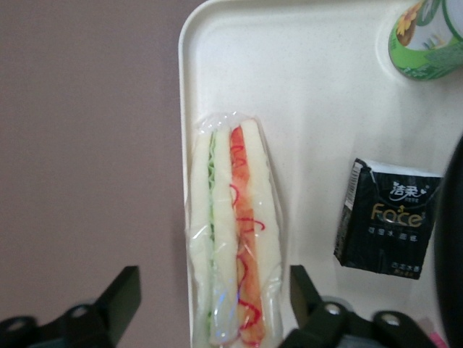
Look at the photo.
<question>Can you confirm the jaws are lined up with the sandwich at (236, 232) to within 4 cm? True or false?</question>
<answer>True.</answer>
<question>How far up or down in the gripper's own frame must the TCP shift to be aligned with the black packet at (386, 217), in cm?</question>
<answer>Up by 2.2 cm.</answer>
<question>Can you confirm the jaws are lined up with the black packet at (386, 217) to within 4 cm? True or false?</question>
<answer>False.</answer>
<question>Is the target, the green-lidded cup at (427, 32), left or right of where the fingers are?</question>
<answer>Right.</answer>
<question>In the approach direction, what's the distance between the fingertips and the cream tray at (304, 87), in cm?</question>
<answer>Around 6.2 cm.</answer>
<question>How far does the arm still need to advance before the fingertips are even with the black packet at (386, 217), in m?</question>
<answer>Around 0.029 m.</answer>
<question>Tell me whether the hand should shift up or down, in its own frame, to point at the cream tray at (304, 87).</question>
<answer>Up.</answer>
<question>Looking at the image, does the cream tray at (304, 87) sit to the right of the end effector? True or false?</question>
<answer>True.</answer>
